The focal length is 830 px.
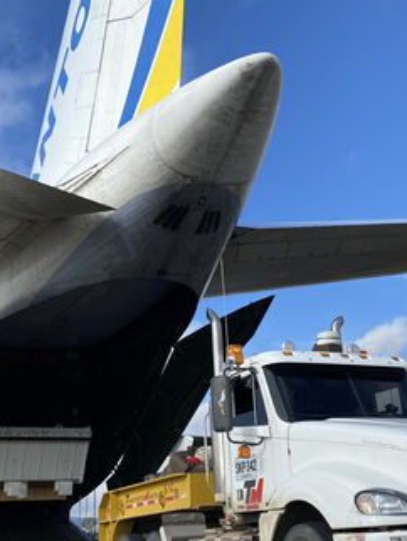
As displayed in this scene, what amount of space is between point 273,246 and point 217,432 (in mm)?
5784

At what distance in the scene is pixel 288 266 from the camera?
45.6 feet

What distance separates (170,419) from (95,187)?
6810 mm

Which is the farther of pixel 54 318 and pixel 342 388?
pixel 54 318

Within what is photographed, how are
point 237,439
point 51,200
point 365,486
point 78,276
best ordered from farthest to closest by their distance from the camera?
point 78,276
point 51,200
point 237,439
point 365,486

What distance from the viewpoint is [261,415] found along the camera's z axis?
7707 millimetres

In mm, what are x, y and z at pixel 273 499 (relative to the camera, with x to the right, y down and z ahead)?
(585, 1929, 7099)

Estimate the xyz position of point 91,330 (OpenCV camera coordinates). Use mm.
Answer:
(-1823, 971, 13567)

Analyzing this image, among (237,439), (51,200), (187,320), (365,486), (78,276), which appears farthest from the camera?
(187,320)

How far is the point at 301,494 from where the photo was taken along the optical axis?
658 centimetres

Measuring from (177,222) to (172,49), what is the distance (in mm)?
2463

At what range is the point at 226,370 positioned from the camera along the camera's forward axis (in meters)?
8.15

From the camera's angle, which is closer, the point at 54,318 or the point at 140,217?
the point at 140,217

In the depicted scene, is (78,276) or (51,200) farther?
(78,276)

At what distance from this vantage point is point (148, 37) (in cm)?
1190

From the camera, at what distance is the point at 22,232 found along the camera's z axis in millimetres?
11539

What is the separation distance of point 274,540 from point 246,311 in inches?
320

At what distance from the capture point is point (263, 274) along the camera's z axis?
1431 cm

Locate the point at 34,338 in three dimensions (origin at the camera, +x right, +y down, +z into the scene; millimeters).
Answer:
(-2774, 1117, 13638)

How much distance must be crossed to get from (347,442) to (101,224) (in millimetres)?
5273

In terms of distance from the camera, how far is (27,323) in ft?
42.9

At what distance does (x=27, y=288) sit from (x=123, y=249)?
1.87 metres

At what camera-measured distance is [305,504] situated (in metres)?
6.79
